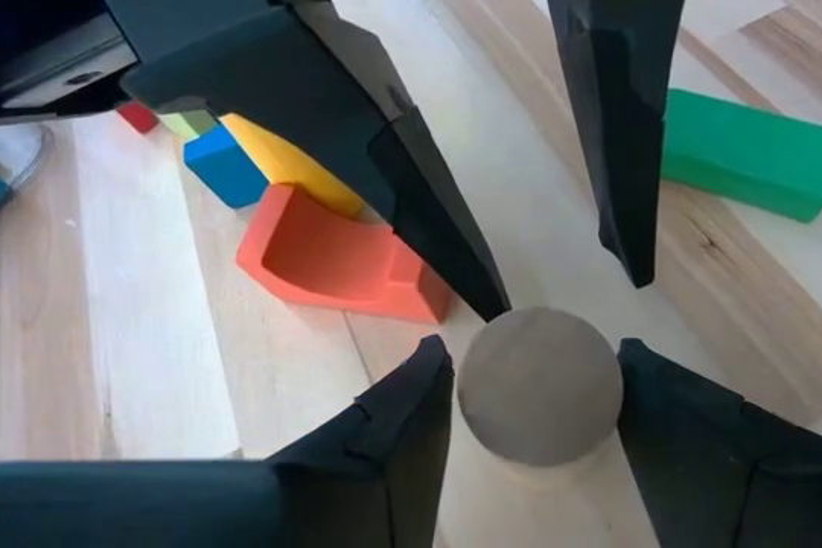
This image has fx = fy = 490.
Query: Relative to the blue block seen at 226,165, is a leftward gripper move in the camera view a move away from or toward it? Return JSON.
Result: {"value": "toward"}
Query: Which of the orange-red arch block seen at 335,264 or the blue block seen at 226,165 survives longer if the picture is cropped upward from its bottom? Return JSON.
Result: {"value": "the blue block"}
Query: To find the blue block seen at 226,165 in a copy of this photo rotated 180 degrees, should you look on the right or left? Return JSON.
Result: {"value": "right"}
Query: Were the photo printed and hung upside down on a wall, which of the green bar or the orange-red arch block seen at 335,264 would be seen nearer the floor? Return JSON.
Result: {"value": "the green bar"}
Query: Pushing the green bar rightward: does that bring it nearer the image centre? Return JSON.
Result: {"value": "no"}
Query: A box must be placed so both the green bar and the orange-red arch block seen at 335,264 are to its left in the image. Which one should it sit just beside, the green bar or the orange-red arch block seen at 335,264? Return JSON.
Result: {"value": "the green bar"}
